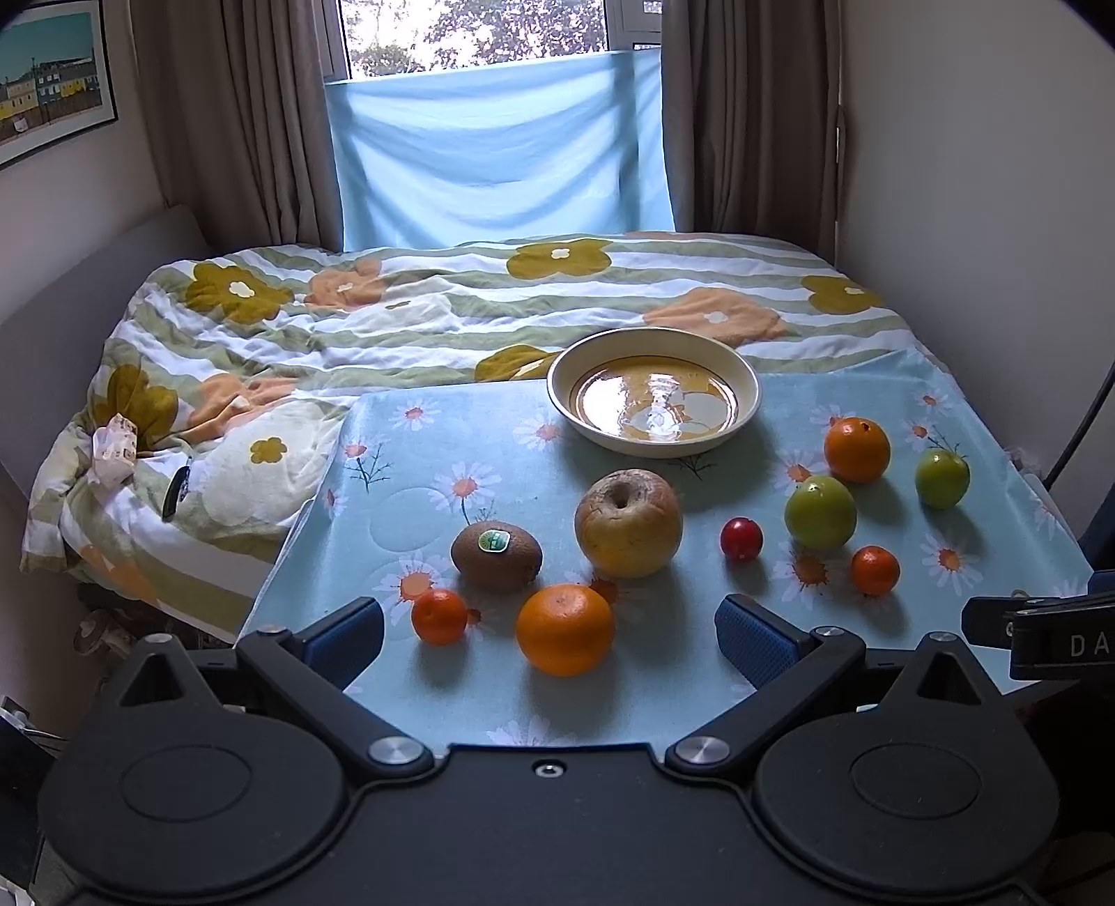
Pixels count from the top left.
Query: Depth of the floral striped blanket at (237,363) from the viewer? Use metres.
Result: approximately 1.021 metres
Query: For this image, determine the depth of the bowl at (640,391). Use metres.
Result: approximately 0.504 metres
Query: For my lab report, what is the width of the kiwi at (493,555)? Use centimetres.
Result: approximately 6.3 centimetres
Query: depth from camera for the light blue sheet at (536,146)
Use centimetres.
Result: approximately 144.2 centimetres
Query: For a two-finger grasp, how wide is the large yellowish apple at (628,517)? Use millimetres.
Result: approximately 69 millimetres
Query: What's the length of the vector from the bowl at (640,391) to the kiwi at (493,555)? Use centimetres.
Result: approximately 25.0 centimetres
